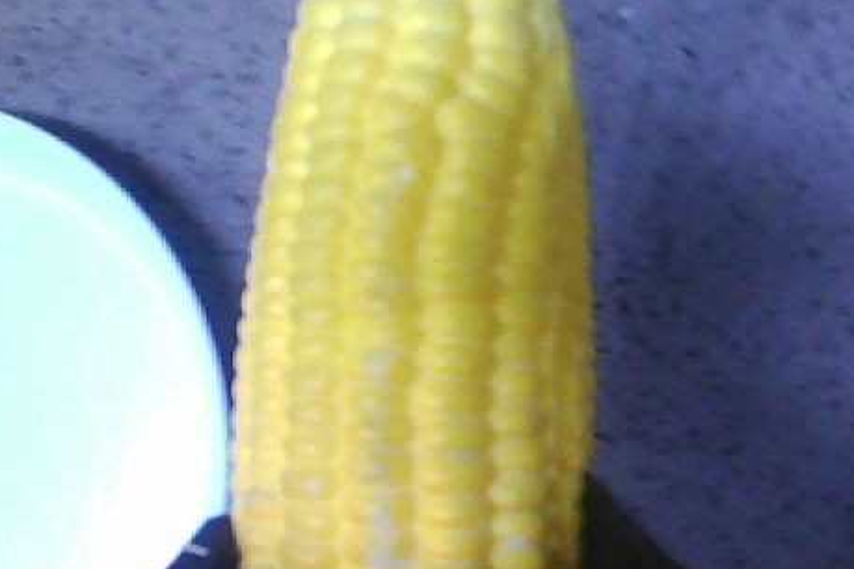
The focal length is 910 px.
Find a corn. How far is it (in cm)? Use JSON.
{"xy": [413, 383], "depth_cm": 9.2}
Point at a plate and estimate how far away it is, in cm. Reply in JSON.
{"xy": [17, 398], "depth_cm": 23.9}
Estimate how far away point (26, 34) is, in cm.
25.7
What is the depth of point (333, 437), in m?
0.093
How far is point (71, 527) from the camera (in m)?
0.232
